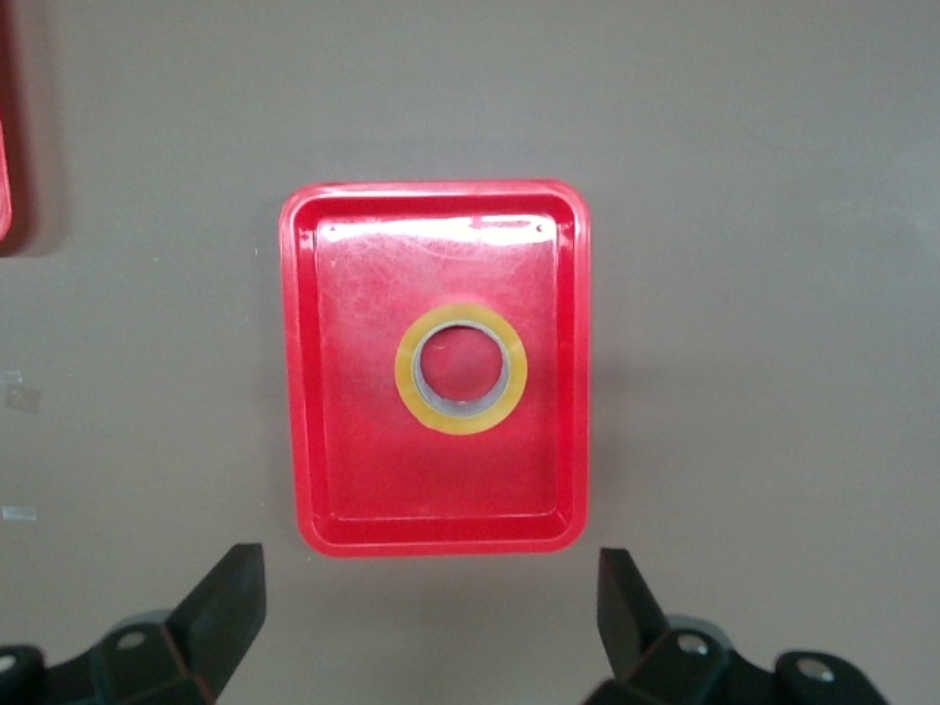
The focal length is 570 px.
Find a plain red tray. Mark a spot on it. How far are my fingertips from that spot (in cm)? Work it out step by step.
Where the fingertips would meet: at (436, 561), depth ~ 16.4 cm
Plain red tray: at (376, 256), depth ~ 51.3 cm
Forward = object depth - fingertip depth = 51.3 - 16.4 = 34.9 cm
Right of the fingertips ~ -7.7 cm
Down from the fingertips ~ -14.9 cm
Distance = sqrt(forward**2 + right**2 + down**2) = sqrt(34.9**2 + (-7.7)**2 + (-14.9)**2) = 38.7 cm
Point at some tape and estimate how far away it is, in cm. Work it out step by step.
Pixel: (445, 414)
Edges: (395, 368), (526, 368)
Size in the image = 526 - 395 = 131 px
Actual size ~ 10.9 cm
Depth = focal length * actual size / size in the image = 570 * 10.9 / 131 = 47.4 cm
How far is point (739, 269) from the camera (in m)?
0.520
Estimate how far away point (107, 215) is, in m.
0.507
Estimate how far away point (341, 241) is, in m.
0.511
